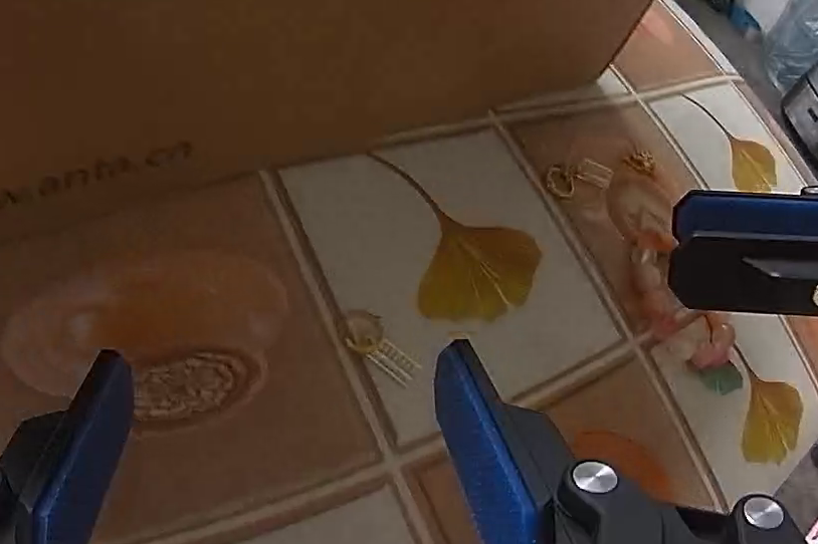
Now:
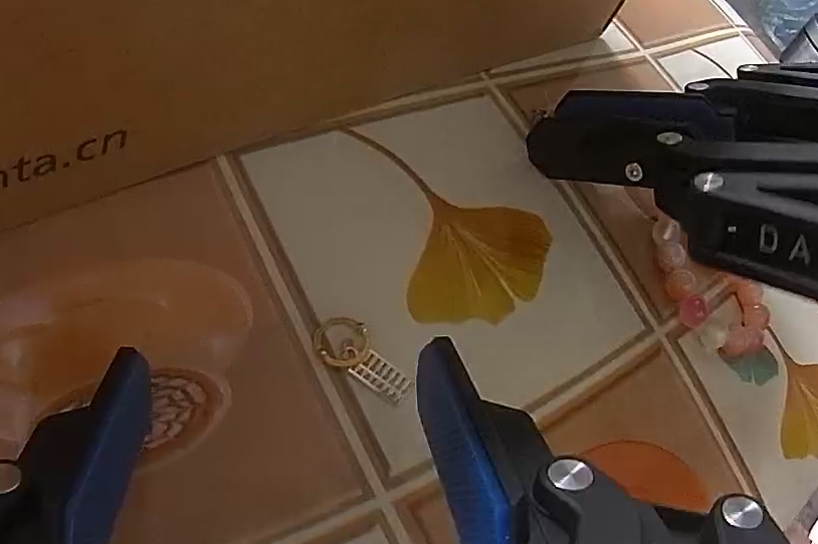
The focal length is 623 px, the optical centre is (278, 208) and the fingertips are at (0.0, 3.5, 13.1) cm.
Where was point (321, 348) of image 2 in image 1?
[344, 335]
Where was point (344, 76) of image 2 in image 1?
[374, 109]
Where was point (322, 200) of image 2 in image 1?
[348, 212]
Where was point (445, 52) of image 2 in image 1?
[460, 92]
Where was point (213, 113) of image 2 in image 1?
[263, 134]
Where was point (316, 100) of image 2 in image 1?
[349, 128]
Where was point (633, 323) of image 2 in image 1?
[610, 333]
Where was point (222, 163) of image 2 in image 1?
[264, 175]
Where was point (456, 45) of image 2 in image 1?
[470, 86]
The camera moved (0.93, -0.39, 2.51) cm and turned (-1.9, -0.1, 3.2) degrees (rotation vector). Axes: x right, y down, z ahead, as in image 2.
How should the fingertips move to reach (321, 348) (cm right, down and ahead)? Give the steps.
Same point in image 1: (344, 335)
Lens distortion: small
Without the rotation = (344, 335) rotated by (1.9, 0.1, -3.2) degrees = (351, 310)
Disparity in y = 310 - 348 = -38 px
Pixels from centre = 310 - 208 = 102 px
Depth = (focal length * move down - pixels from centre * move ahead) / disparity = (623 * (-0.39) - 102 * 2.51) / (-38) = (-242.97 - 256.02) / (-38) = -498.99 / (-38) = 13.1 cm
Right of the camera = (x - centre x) * depth / focal length = (321 - 278) * 13.1 / 623 = 0.9 cm
Down from the camera = (y - centre y) * depth / focal length = (348 - 208) * 13.1 / 623 = 2.9 cm
Offset = (right, down, depth) - fingertips = (0.9, 2.9, 13.1) - (0.0, 3.5, 13.1) = (0.9, -0.6, 0.0) cm
Between the fingers? yes
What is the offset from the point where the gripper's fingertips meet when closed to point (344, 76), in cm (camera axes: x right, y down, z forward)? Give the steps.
Same point in image 1: (374, 109)
Lens distortion: small
Without the rotation = (374, 109) rotated by (1.9, 0.1, -3.2) degrees = (369, 82)
Disparity in x = 369 - 344 = 25 px
Pixels from centre = 369 - 278 = 91 px
Depth = (focal length * move right - pixels from centre * move ahead) / disparity = (623 * 0.93 - 91 * 2.51) / 25 = (579.39 - 228.41) / 25 = 350.98 / 25 = 14.0 cm
Right of the camera = (x - centre x) * depth / focal length = (344 - 278) * 14.0 / 623 = 1.5 cm
Down from the camera = (y - centre y) * depth / focal length = (76 - 208) * 14.0 / 623 = -3.0 cm
Offset = (right, down, depth) - fingertips = (1.5, -3.0, 14.0) - (0.0, 3.5, 13.1) = (1.5, -6.5, 0.9) cm
Between the fingers? no
